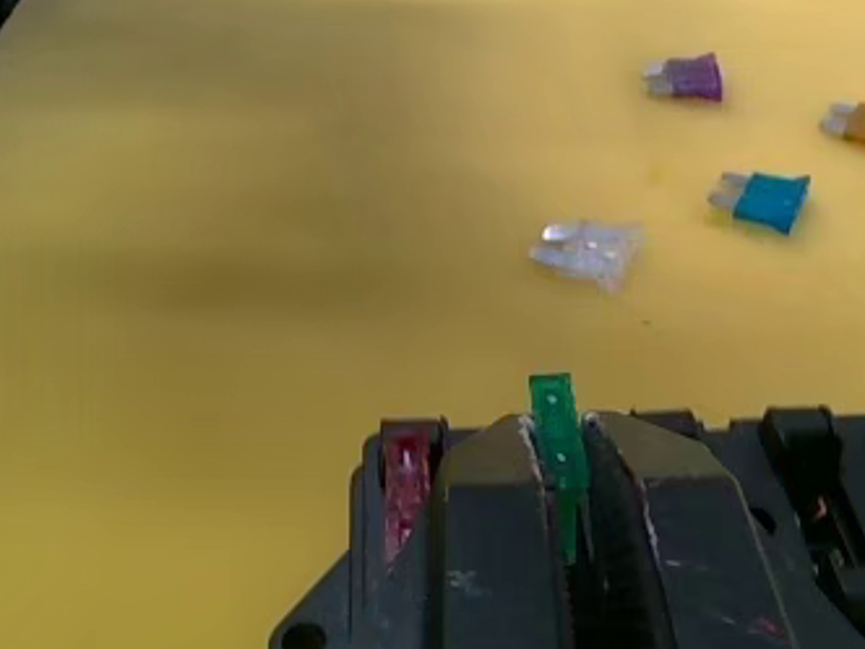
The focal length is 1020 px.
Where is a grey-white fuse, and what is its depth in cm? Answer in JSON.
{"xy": [584, 248], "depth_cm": 20.5}
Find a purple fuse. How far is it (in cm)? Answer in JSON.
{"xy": [686, 76], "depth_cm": 25.9}
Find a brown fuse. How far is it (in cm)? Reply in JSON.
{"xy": [863, 126], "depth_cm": 24.3}
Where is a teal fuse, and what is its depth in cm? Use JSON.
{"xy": [767, 201], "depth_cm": 21.5}
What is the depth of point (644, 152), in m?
0.24
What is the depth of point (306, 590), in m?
0.14
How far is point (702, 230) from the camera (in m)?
0.21
